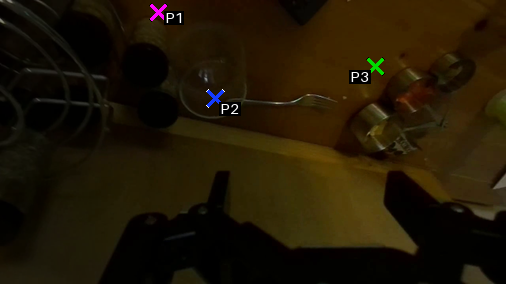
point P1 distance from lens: 34.2 cm
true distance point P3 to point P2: 25.3 cm
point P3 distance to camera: 45.4 cm
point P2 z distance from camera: 43.6 cm
